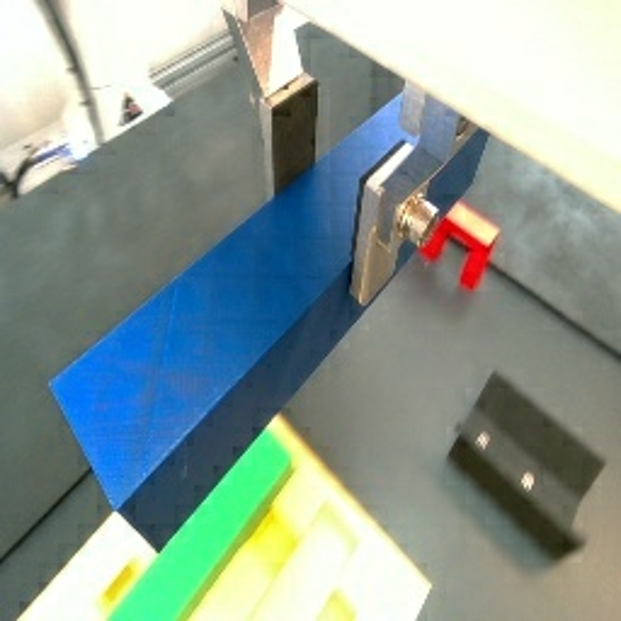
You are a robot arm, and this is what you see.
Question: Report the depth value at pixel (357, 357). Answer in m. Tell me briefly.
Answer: The depth of pixel (357, 357) is 0.471 m.

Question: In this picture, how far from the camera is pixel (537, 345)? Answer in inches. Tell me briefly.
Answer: The range from the camera to pixel (537, 345) is 18.9 in.

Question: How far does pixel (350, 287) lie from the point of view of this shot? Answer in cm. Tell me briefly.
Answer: The distance between the lens and pixel (350, 287) is 15.0 cm.

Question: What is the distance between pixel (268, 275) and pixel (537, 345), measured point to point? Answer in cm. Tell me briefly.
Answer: Going straight from pixel (268, 275) to pixel (537, 345) covers 46.1 cm.

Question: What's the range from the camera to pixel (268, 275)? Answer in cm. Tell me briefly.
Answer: From the lens, pixel (268, 275) is about 14.2 cm away.

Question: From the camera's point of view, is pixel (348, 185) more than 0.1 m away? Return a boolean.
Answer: True

